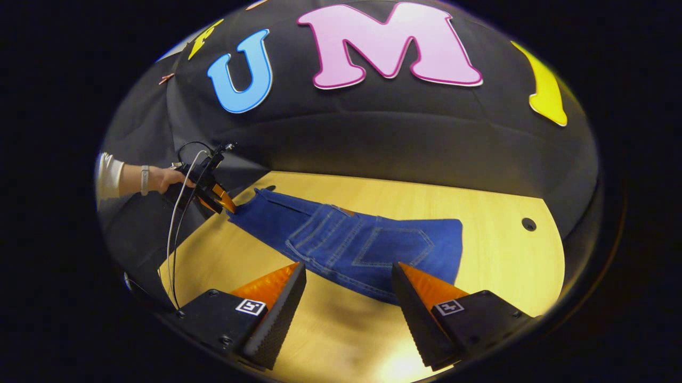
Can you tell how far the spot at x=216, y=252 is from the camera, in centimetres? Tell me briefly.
Measured from the camera, the spot at x=216, y=252 is 35.1 centimetres away.

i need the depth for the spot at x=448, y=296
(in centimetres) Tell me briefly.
The z-distance from the camera to the spot at x=448, y=296 is 7.5 centimetres.

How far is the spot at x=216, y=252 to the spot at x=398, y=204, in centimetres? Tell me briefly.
distance from the spot at x=216, y=252 to the spot at x=398, y=204 is roughly 52.8 centimetres

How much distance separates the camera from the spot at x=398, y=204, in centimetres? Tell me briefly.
The spot at x=398, y=204 has a depth from the camera of 43.1 centimetres.

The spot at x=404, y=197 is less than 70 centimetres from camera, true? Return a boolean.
true

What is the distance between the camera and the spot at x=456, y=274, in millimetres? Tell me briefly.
The z-distance from the camera to the spot at x=456, y=274 is 201 millimetres.

